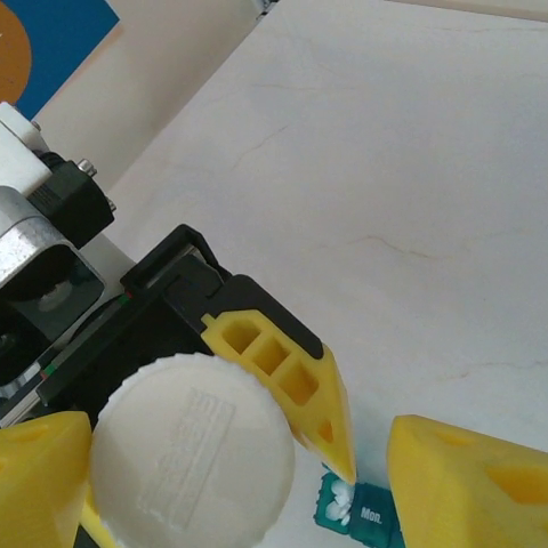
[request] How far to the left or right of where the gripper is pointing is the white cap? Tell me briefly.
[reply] Best guess: 0.9 centimeters left.
